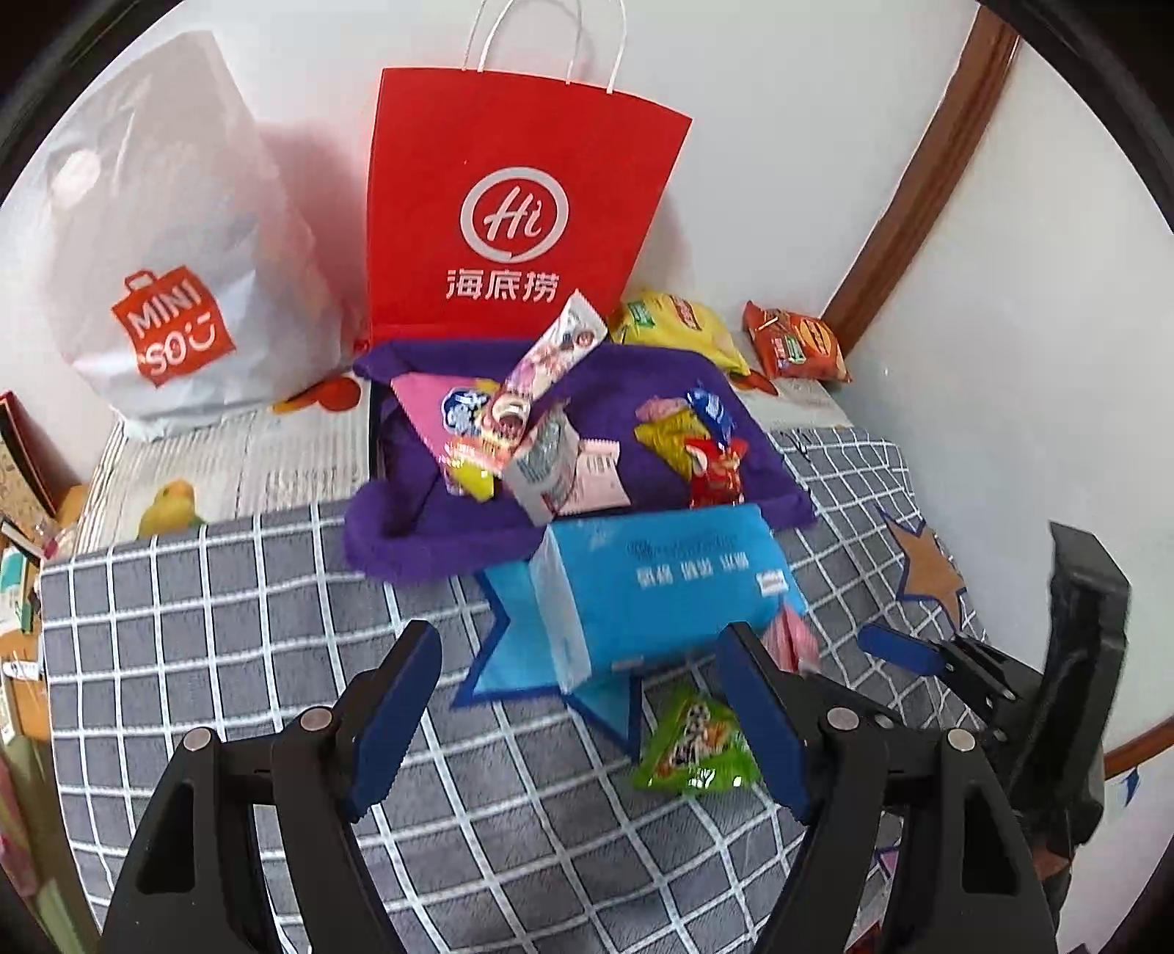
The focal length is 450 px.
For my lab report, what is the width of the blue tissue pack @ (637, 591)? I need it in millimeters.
I'd put it at 84 mm.

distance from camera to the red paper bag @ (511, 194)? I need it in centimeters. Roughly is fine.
Roughly 27 cm.

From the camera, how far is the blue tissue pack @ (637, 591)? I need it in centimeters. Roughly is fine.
I'd say 23 cm.

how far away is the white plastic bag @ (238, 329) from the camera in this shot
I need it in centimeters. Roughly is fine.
The camera is 24 cm from the white plastic bag @ (238, 329).

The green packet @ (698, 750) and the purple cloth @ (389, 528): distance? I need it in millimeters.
Looks like 214 mm.

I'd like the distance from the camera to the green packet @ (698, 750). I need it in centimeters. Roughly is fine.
22 cm, roughly.

